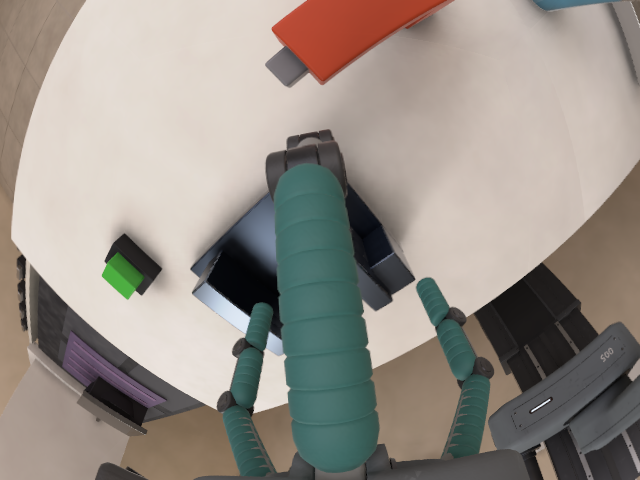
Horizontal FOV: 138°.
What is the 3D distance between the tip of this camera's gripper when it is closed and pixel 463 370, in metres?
0.10

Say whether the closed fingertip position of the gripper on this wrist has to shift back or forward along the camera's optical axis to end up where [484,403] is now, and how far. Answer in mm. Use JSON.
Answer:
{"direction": "back", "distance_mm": 84}

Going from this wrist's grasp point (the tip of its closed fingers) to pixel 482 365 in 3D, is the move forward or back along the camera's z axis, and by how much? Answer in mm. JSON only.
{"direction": "back", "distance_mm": 63}

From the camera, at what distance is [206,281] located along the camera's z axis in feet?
0.73

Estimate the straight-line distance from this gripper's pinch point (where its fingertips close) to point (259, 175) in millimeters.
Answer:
129

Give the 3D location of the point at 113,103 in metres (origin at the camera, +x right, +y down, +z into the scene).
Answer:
(-0.227, -0.150, 0.203)

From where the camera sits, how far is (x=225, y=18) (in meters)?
0.17

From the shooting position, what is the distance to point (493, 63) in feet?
0.61

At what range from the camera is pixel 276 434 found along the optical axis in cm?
175.3

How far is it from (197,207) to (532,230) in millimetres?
424

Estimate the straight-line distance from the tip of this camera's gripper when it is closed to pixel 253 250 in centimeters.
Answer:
12.5

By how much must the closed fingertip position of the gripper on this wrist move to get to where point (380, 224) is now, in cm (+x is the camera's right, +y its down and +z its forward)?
(4.9, -2.8, 8.1)

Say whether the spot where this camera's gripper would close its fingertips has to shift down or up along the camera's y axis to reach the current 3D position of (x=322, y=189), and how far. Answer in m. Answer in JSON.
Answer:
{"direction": "up", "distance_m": 0.022}

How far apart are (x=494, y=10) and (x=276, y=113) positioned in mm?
258

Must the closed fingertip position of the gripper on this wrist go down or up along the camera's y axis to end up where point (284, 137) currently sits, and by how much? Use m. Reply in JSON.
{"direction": "up", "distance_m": 0.108}

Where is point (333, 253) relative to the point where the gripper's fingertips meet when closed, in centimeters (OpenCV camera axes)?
(-0.9, -1.0, -12.9)

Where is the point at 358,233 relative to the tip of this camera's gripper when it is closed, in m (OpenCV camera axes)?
(0.027, -0.019, 0.086)

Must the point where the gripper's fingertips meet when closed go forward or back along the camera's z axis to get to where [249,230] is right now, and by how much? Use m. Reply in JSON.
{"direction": "forward", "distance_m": 0.084}

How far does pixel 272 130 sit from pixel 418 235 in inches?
7.51

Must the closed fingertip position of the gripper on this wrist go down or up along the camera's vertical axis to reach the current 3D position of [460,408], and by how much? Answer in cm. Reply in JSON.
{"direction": "down", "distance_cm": 6.6}
